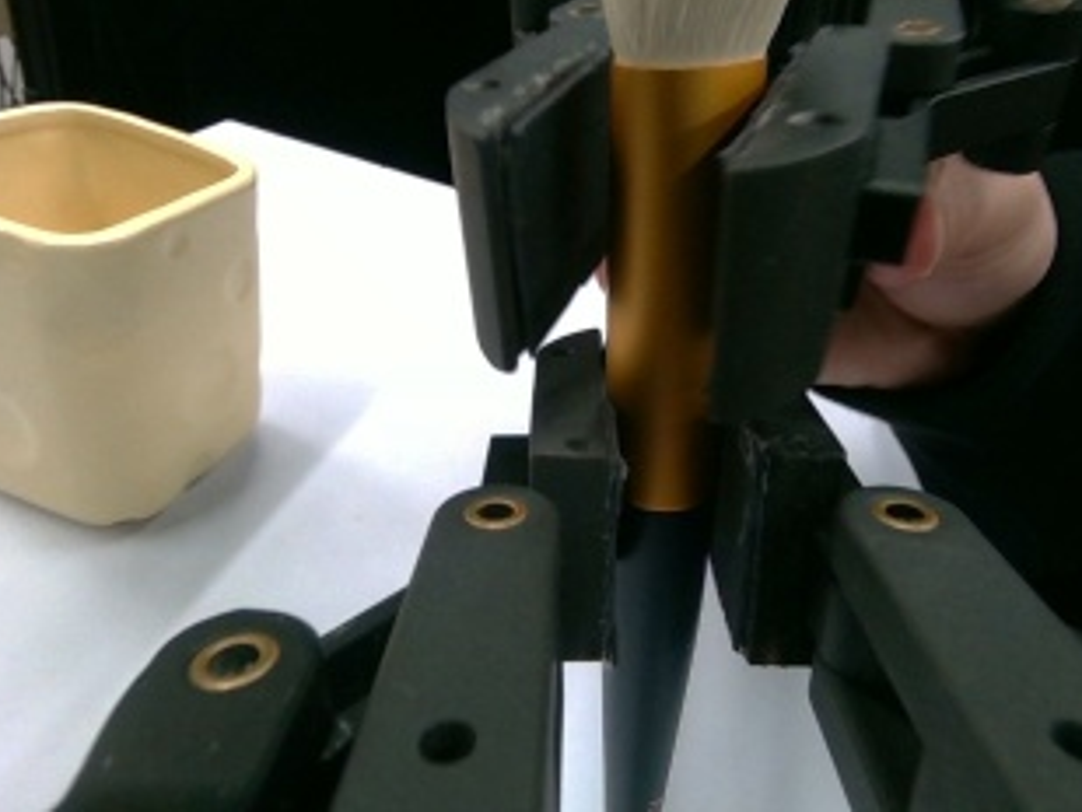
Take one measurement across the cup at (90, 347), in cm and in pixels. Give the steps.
Actual span ≈ 14.0 cm
Endpoints: (34, 107), (130, 519)
Apparent span = sqrt((130 - 34)^2 + (519 - 107)^2) = 423 px
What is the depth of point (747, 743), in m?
0.24
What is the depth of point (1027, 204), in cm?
16.2
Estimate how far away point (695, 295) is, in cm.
8.1
